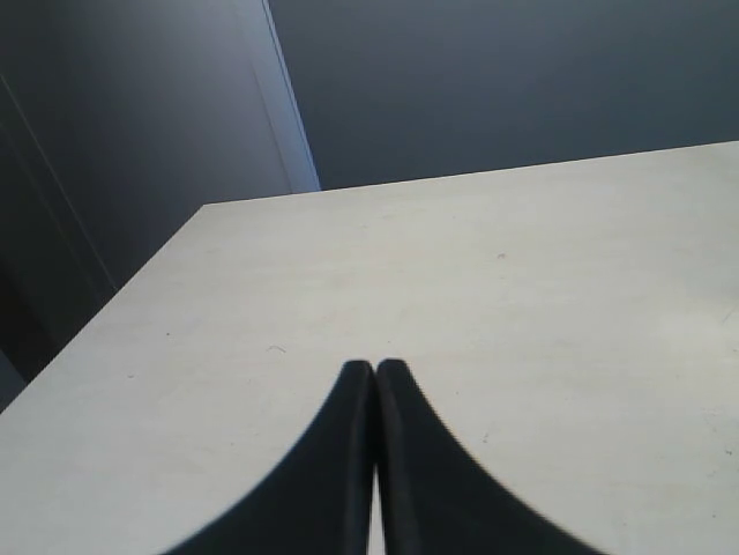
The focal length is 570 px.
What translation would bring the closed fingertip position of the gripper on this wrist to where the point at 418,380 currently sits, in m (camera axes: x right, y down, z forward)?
(0.034, 0.058, 0.278)

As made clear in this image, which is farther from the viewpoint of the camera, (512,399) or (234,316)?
(234,316)

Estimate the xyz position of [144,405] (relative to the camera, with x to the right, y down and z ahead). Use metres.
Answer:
(-0.172, 0.119, 0.443)

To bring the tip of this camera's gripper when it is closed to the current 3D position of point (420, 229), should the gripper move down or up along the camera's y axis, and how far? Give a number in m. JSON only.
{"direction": "up", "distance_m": 0.056}

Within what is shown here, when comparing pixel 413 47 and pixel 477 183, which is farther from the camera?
pixel 413 47

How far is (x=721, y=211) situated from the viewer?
0.525m

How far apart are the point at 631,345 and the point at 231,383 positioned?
294 mm

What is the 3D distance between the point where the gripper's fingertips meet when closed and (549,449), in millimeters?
253

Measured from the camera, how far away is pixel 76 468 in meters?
0.398

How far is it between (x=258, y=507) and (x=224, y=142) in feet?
3.627

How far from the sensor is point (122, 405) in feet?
1.472

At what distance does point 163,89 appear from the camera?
1080mm

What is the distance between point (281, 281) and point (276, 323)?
0.241 feet

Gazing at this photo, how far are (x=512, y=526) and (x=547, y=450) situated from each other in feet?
0.980

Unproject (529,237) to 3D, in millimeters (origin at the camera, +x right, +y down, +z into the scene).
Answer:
(155, -14, 546)

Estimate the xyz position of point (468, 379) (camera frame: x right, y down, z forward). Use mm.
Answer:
(70, 89, 395)

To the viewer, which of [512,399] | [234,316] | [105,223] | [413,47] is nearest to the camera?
[512,399]

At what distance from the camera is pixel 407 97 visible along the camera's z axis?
3.209 ft

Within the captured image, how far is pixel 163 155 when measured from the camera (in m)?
1.164

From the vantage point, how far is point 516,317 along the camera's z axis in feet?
1.457

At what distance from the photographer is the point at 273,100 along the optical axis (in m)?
1.040

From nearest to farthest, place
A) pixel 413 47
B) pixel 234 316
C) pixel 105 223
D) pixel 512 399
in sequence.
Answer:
1. pixel 512 399
2. pixel 234 316
3. pixel 413 47
4. pixel 105 223

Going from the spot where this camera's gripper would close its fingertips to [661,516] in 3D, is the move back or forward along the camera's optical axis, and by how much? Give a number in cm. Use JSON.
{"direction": "forward", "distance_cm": 16.6}

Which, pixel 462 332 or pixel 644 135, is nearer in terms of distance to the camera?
pixel 462 332

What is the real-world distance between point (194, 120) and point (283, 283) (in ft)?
2.157

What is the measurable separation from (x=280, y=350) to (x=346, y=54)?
63.5cm

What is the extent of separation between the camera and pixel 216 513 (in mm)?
335
